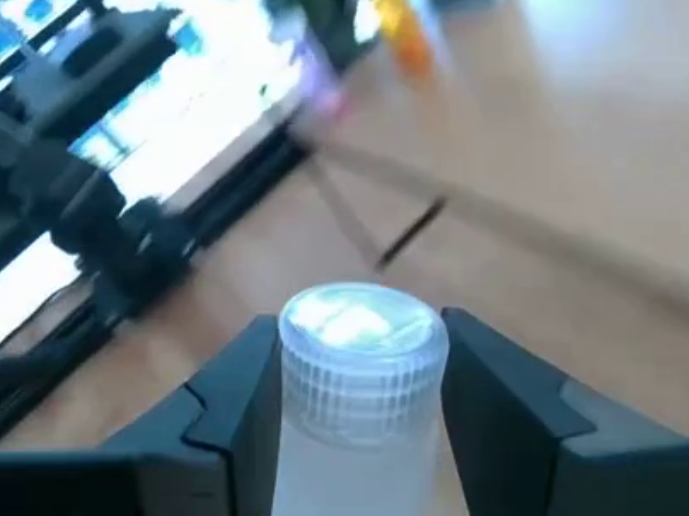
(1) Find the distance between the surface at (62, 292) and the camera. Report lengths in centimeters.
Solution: That's 69.3cm.
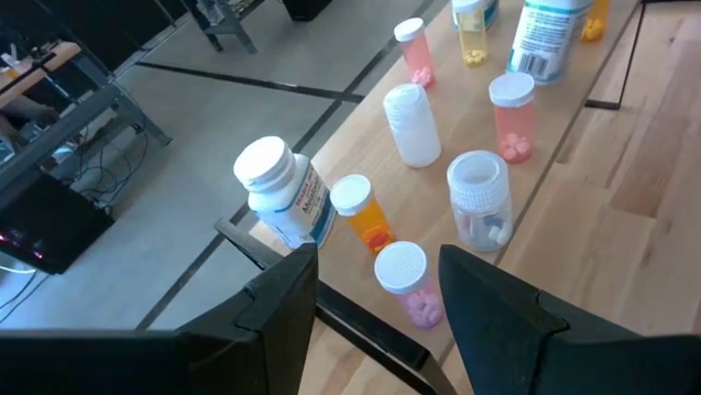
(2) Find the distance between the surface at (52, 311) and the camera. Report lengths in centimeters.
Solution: That's 208.0cm.
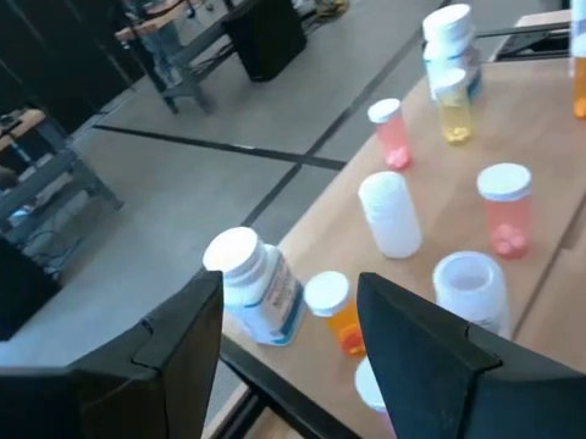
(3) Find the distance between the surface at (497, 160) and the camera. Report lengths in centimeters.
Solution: That's 33.8cm.
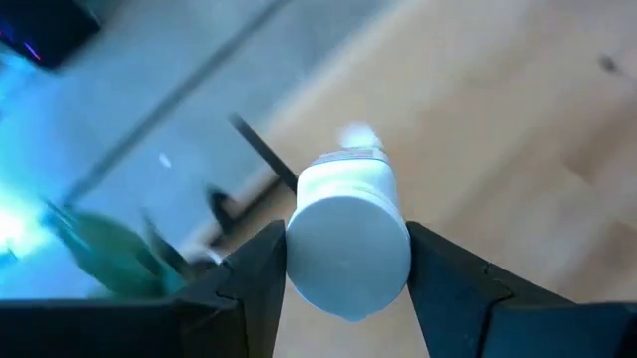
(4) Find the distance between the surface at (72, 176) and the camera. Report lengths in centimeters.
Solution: That's 181.2cm.
